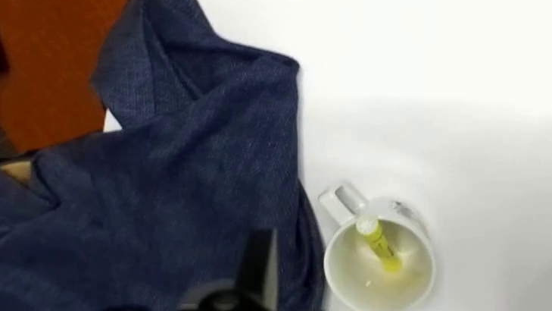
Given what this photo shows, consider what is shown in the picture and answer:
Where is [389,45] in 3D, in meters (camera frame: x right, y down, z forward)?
(0.103, -0.099, 0.503)

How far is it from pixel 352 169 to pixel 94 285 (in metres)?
0.46

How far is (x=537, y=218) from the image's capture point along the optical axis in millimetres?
494

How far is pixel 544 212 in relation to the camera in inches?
19.33

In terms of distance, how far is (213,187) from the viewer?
1.797 feet

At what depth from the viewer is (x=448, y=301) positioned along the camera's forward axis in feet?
1.76

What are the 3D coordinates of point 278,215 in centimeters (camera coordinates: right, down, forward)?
(0.3, 5.7, 52.6)

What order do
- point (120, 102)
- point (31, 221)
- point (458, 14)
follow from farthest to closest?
point (31, 221) > point (120, 102) > point (458, 14)

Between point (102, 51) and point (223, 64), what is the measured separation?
0.442 ft

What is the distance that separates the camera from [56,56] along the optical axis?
4.655 ft

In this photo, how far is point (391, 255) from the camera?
49.9 cm

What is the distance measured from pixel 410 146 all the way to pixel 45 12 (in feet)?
3.82

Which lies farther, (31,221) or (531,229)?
(31,221)

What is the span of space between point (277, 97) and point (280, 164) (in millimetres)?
62

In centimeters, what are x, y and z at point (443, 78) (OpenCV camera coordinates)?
(15.1, -6.9, 49.4)

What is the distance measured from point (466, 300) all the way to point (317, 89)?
0.830ft

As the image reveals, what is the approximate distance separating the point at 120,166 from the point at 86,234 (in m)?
0.23

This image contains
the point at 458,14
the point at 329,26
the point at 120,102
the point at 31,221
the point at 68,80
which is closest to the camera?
the point at 458,14

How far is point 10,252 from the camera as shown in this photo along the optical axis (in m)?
0.81

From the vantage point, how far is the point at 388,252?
0.48 metres

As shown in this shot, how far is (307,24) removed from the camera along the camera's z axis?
0.52m

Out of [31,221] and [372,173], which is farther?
[31,221]

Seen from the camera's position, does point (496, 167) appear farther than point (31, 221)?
No
